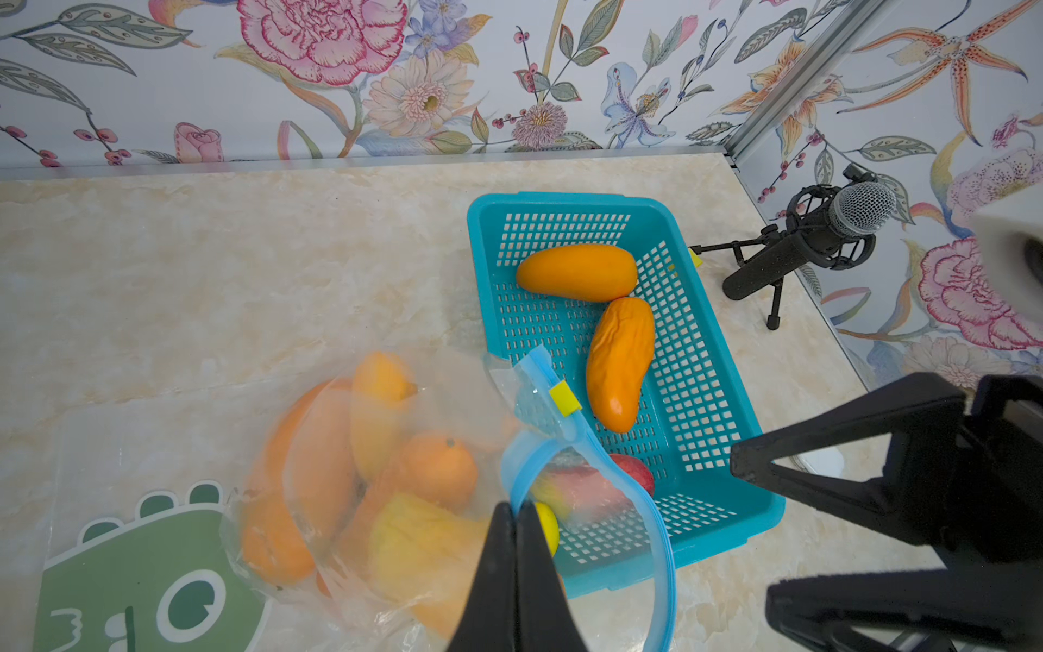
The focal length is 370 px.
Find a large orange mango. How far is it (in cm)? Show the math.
Position in the image: (621, 356)
Endpoints: (602, 423), (637, 297)
Apparent size = sqrt((637 - 602)^2 + (423 - 297)^2) = 131 px
Physical size ≈ 14.6 cm
Distance = focal length * physical size / apparent size = 370 * 14.6 / 131 = 41.2 cm
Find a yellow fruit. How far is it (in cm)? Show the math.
Position in the image: (588, 273)
Endpoints: (516, 273), (636, 273)
Apparent size = 636 - 516 = 120 px
Physical size ≈ 14.6 cm
Distance = focal length * physical size / apparent size = 370 * 14.6 / 120 = 45.0 cm
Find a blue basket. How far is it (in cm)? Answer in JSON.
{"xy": [697, 413], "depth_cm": 40.3}
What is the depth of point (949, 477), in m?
0.129
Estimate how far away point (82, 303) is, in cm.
34.5
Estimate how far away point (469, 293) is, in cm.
45.8
